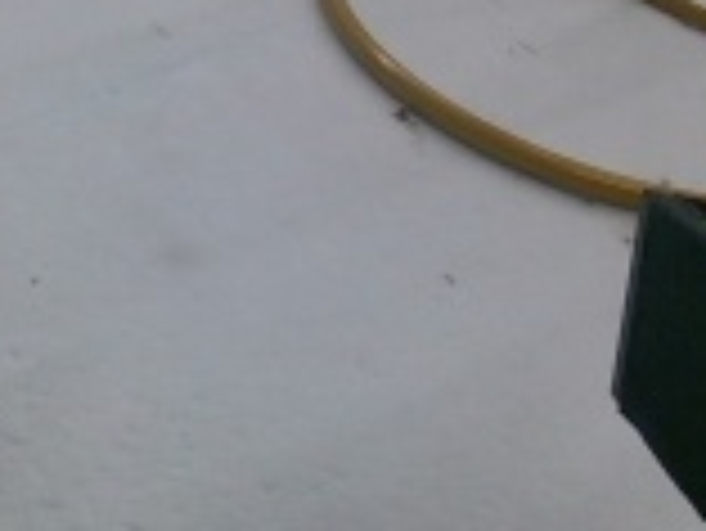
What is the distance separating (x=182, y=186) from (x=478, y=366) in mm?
67

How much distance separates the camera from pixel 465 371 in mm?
170

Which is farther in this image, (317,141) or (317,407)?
(317,141)

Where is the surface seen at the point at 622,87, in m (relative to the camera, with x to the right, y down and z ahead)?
(0.062, -0.042, 0.237)

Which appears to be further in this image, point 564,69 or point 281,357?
point 564,69

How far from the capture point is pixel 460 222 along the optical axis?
0.197 m

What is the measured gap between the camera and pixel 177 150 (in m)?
0.199

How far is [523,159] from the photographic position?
0.210 metres

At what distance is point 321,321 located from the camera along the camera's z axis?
0.173m

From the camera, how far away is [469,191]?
20.4 centimetres

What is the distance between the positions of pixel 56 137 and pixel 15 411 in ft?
0.227

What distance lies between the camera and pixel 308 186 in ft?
0.646

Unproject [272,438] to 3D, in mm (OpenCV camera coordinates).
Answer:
(-13, 27, 154)

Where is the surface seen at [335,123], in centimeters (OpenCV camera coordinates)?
(-0.5, -3.1, 21.3)

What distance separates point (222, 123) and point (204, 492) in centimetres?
8.9

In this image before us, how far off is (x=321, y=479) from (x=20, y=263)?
0.220 feet

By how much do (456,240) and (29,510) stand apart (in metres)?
0.095

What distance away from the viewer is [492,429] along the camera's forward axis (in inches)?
6.41

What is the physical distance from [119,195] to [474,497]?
87mm

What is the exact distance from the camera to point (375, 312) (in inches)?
6.93
